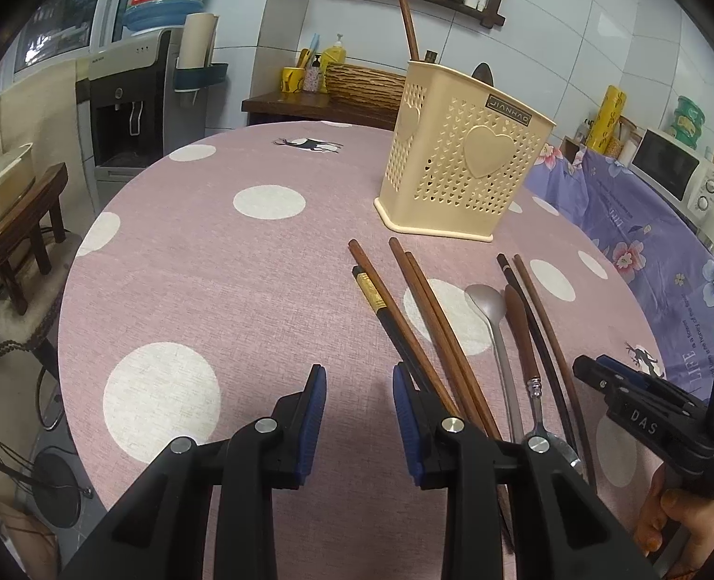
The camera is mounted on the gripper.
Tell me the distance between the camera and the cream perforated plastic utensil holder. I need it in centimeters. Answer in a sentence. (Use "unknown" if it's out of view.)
In this image, the depth of the cream perforated plastic utensil holder is roughly 21.3 cm.
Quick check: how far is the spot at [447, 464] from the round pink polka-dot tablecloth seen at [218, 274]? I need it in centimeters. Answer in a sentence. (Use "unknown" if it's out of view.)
The estimated distance from the round pink polka-dot tablecloth seen at [218, 274] to the spot at [447, 464] is 17.4 cm.
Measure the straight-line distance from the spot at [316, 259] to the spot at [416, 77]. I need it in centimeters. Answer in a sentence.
distance from the spot at [316, 259] to the spot at [416, 77] is roughly 17.3 cm
